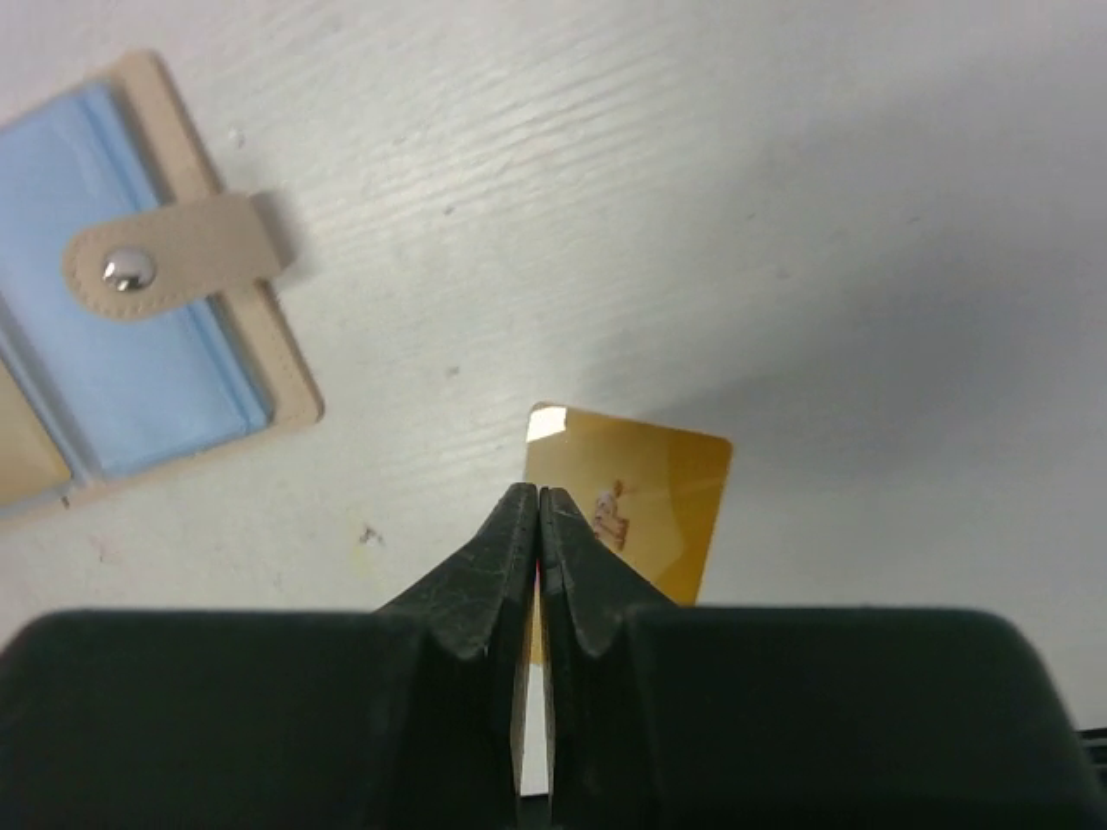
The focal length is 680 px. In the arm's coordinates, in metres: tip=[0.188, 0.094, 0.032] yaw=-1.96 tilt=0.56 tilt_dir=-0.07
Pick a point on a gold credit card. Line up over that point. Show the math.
Gold credit card: at (644, 483)
Spot straight below the gripper: (564, 438)
Error right in the image ≈ 0.022 m
Error up in the image ≈ -0.012 m
Image right, in the arm's axes = (cos(yaw), sin(yaw)) = (cos(-1.96), sin(-1.96)) = (-0.379, -0.925)
Image up, in the arm's axes = (-sin(yaw), cos(yaw)) = (0.925, -0.379)
Move = error right * image right + error up * image up = 0.022 * (-0.379, -0.925) + (-0.012) * (0.925, -0.379) = (-0.019, -0.016) m
New position = tip + move = (0.188, 0.094) + (-0.019, -0.016) = (0.169, 0.078) m
Distance to move = sqrt((-0.019)^2 + (-0.016)^2) = 0.025 m
Lined up before moving (within 0.02 m)? 0.025 >= 0.02, so no
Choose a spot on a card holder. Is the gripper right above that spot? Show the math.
Card holder: at (147, 350)
Spot straight below the gripper: (564, 438)
Error right in the image ≈ -0.116 m
Error up in the image ≈ 0.020 m
Image right, in the arm's axes = (cos(yaw), sin(yaw)) = (cos(-1.96), sin(-1.96)) = (-0.379, -0.925)
Image up, in the arm's axes = (-sin(yaw), cos(yaw)) = (0.925, -0.379)
Move = error right * image right + error up * image up = -0.116 * (-0.379, -0.925) + 0.020 * (0.925, -0.379) = (0.062, 0.100) m
New position = tip + move = (0.188, 0.094) + (0.062, 0.100) = (0.250, 0.194) m
Distance to move = sqrt(0.062^2 + 0.100^2) = 0.118 m
Lined up (within 0.02 m)? 0.118 >= 0.02, so no
